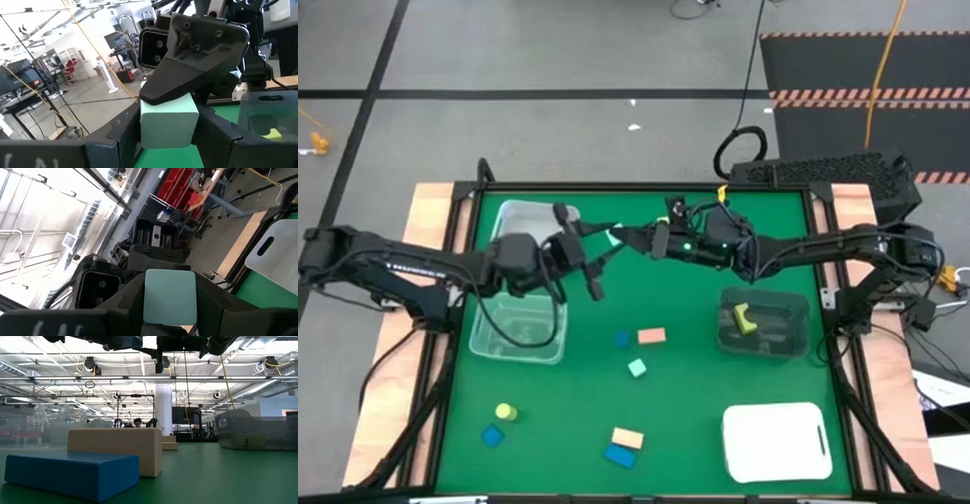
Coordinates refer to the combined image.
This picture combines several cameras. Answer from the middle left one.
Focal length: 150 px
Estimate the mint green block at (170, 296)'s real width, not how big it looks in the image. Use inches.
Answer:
1.1 inches
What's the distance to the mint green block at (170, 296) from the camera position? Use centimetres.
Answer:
8.2 centimetres
